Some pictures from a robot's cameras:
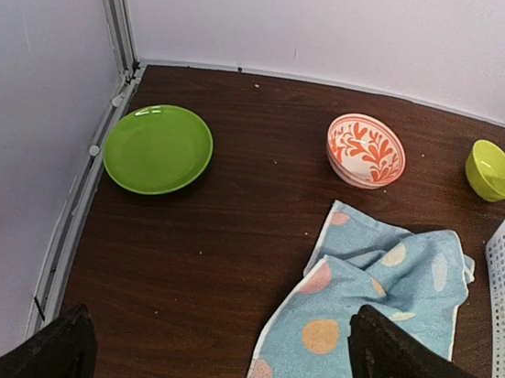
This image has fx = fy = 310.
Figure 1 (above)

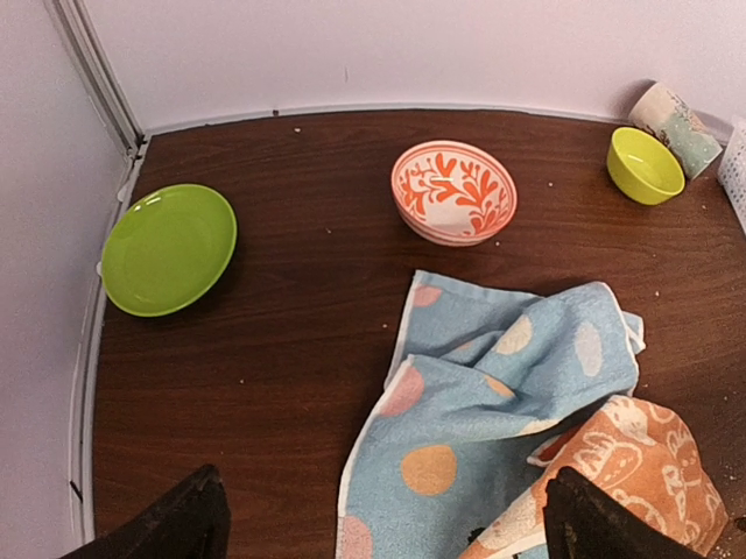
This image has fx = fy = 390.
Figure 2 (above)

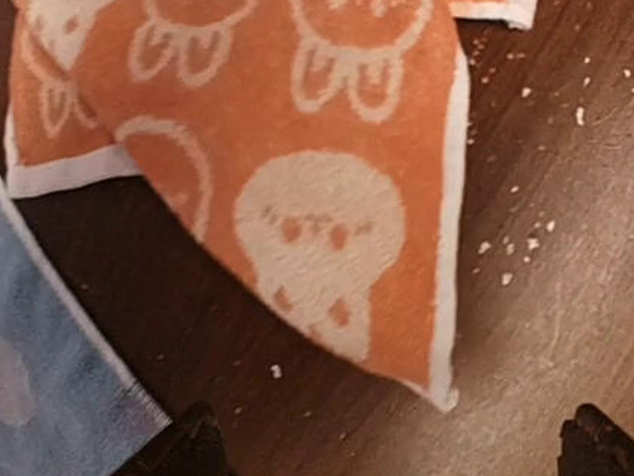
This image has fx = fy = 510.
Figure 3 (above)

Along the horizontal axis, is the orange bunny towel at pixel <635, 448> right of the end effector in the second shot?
Yes
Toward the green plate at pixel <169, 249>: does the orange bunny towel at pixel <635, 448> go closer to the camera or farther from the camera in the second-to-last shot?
Farther
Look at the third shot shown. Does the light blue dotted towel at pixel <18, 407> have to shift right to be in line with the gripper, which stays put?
Yes
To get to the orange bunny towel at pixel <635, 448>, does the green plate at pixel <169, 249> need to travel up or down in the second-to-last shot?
Down
